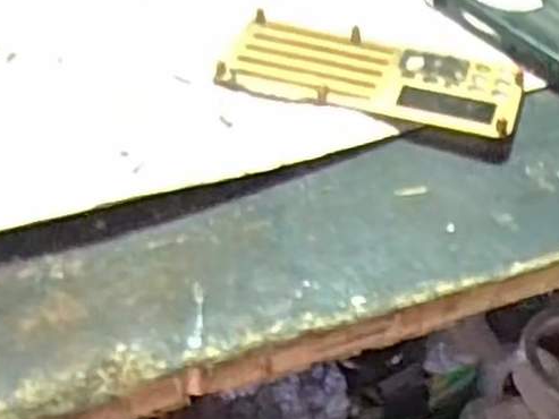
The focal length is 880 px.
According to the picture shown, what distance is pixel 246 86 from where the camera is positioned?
310 millimetres

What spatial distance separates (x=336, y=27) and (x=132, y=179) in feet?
0.358

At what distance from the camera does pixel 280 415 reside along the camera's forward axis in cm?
34.7

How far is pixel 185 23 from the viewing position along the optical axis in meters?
0.336

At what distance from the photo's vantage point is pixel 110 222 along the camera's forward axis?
0.266 m

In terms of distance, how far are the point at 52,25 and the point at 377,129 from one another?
0.128m

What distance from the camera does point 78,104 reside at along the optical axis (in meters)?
0.300

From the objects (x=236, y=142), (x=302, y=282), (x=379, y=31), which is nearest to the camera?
(x=302, y=282)

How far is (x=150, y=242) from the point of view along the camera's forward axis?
262 millimetres

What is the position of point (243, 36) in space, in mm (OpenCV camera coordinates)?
(-13, -64, 330)

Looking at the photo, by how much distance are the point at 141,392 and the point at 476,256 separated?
0.344ft

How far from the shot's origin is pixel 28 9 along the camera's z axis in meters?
0.340

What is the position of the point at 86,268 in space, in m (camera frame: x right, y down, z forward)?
(-0.054, 0.017, 0.254)

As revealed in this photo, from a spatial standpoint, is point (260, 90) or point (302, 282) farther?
point (260, 90)

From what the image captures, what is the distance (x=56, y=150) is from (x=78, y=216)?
29 mm

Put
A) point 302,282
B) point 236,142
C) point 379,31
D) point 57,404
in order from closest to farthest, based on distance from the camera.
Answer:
1. point 57,404
2. point 302,282
3. point 236,142
4. point 379,31

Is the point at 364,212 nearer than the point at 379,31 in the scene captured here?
Yes

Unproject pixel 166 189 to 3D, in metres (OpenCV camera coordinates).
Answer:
(-0.035, -0.006, 0.275)

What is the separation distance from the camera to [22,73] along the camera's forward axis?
1.022 ft

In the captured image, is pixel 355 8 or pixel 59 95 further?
pixel 355 8

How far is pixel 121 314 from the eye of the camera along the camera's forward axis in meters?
0.243

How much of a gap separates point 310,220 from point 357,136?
4.0cm
